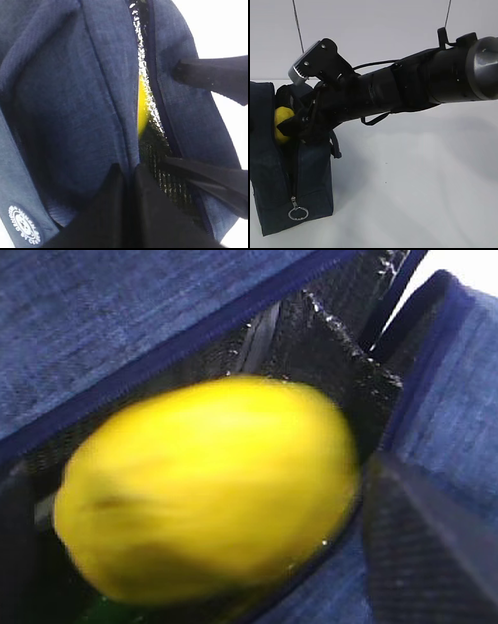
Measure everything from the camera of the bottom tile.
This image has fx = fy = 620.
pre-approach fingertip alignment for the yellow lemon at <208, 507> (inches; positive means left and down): -0.1, +0.1
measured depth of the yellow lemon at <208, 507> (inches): 4.8
